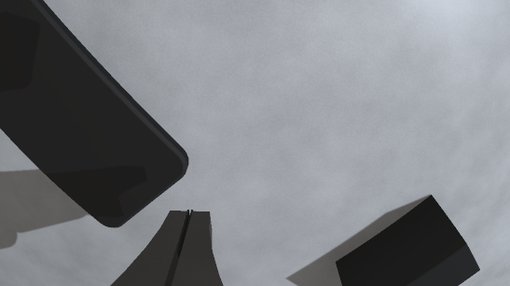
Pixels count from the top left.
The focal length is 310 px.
lens-to-box @ <405, 267> distance ... 16.0 cm
the phone @ <62, 102> forward separation from the jaw tips along the gripper's pointing direction ... 4.5 cm
fingertip offset to the spot at pixel <313, 271> ... Right: 6.3 cm / down: 10.4 cm / forward: 5.5 cm
the phone @ <62, 102> left/right of gripper ... Left
forward gap from fingertips along the gripper's pointing direction to the spot at pixel <176, 31> ... 5.5 cm
in-plane offset from the gripper axis to the box @ <405, 267> ... Right: 10.9 cm / down: 6.4 cm
Own-frame vertical gripper shift toward the phone @ <62, 102> ... Up
sideways offset of the spot at pixel <176, 31> from fingertips ... Left: 1.1 cm
